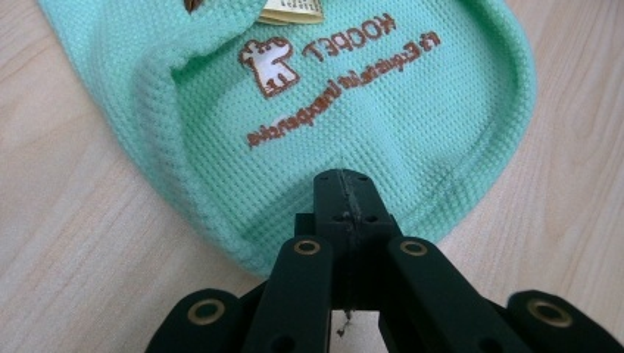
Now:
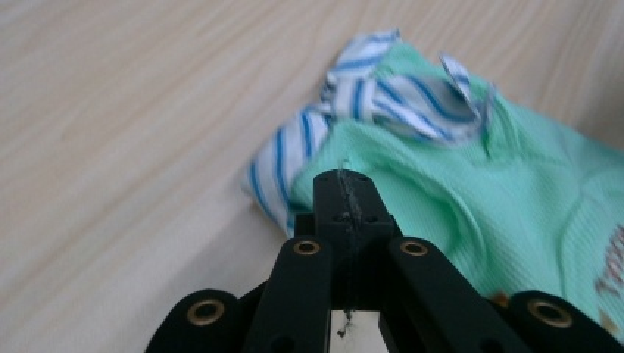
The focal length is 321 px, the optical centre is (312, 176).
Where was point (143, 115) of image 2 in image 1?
out of view
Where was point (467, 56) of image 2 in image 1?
out of view
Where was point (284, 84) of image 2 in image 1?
out of view
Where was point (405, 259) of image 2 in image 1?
on the gripper
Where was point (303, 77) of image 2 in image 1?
out of view
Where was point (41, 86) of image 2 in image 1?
out of view
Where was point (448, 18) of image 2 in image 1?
out of view
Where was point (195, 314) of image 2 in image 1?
on the gripper
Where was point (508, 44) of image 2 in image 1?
out of view
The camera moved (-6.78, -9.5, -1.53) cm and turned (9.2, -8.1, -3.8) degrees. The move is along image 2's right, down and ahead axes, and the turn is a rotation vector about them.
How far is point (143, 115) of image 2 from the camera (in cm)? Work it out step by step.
In image 1: out of view, so can't triangulate
Depth by eye: about 17.9 cm
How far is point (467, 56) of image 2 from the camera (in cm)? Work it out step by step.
In image 1: out of view, so can't triangulate
Depth by eye: about 21.4 cm
